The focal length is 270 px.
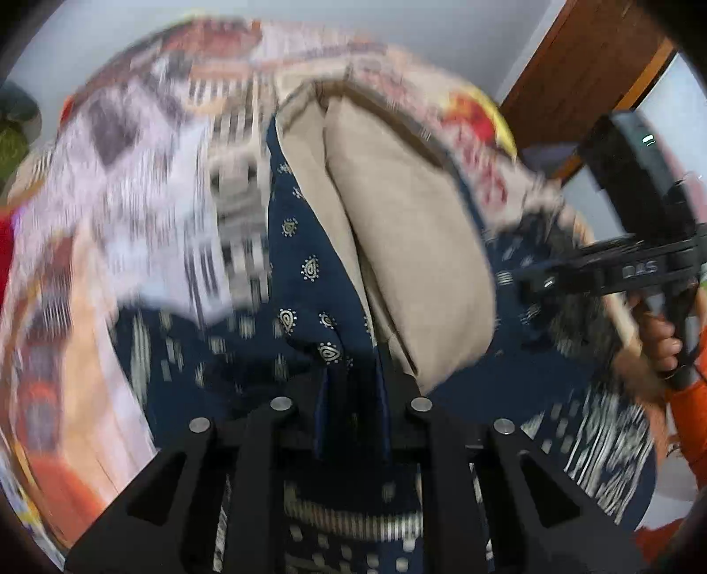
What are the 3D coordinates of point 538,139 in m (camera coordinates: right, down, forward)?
(1.300, -1.028, 1.376)

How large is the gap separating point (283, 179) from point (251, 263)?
9.9cm

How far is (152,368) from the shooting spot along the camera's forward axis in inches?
6.20

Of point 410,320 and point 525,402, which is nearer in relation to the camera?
point 410,320

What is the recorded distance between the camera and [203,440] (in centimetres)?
5.7

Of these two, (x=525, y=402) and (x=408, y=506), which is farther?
(x=525, y=402)

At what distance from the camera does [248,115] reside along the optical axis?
200mm

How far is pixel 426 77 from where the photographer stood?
344 mm

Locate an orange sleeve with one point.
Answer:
[689, 424]

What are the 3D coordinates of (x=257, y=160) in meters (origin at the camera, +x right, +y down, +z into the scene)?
(-0.076, -0.099, 0.189)

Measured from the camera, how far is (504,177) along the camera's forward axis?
0.244 m

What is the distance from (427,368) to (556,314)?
152 mm

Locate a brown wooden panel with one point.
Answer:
[587, 66]

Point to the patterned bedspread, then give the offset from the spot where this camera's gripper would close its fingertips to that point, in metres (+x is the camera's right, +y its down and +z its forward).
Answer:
[132, 176], offset (-0.209, -0.137, 0.046)

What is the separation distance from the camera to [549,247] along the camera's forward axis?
208 mm

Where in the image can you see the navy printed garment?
(305, 264)

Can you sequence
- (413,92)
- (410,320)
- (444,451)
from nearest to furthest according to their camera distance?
1. (444,451)
2. (410,320)
3. (413,92)

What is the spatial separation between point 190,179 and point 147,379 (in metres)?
0.164

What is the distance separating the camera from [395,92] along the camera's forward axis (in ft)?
0.866

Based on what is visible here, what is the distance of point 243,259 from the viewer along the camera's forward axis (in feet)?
0.640

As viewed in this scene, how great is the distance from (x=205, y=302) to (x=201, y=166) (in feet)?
0.369
